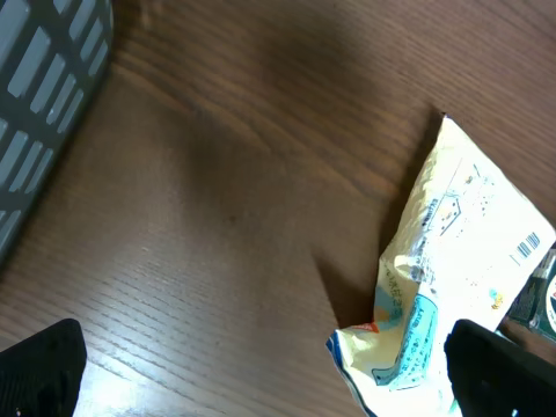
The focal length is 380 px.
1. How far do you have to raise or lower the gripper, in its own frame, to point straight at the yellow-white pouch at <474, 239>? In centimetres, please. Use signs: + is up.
-5.5
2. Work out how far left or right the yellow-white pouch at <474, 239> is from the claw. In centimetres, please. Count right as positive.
+14.2
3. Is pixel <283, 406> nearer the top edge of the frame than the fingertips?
no
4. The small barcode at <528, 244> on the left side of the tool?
no
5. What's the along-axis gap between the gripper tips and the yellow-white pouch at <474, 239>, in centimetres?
14.4
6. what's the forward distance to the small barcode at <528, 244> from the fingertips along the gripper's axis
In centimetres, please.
15.6
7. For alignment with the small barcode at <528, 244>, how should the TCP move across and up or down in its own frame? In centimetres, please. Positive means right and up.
+18.9, -6.7
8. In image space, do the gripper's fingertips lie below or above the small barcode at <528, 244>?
below
